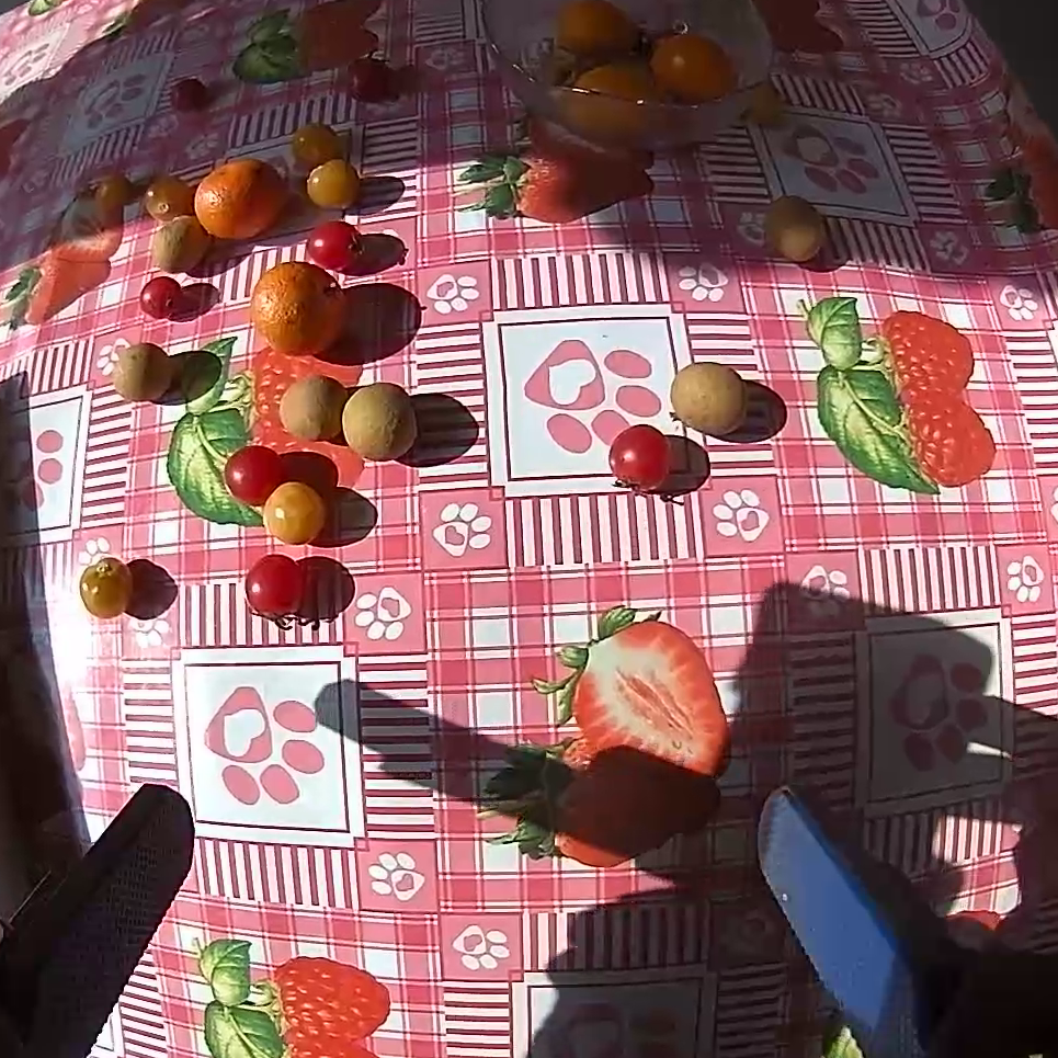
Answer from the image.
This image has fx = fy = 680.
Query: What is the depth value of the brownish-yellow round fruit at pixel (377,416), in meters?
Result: About 0.22 meters
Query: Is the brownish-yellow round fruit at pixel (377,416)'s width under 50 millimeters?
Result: Yes
